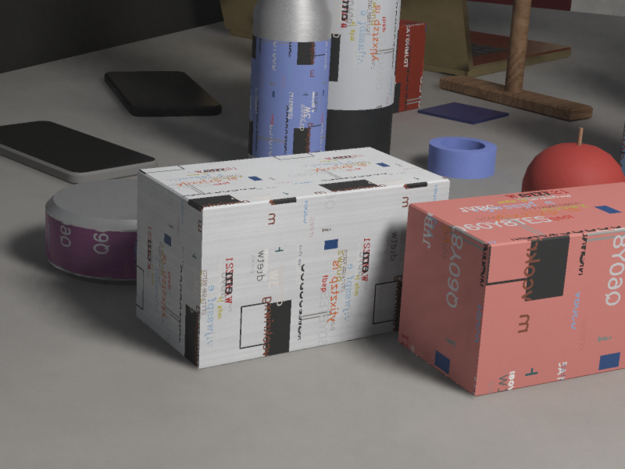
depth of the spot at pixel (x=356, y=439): 477 mm
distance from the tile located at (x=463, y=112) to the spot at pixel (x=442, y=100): 64 mm
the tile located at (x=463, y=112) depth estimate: 1066 mm
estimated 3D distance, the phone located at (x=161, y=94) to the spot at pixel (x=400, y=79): 205 mm
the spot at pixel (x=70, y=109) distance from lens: 1013 mm
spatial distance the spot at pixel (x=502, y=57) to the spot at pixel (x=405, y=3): 133 mm
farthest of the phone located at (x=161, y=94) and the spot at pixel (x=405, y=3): the spot at pixel (x=405, y=3)
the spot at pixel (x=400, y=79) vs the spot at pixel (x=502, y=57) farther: the spot at pixel (x=502, y=57)
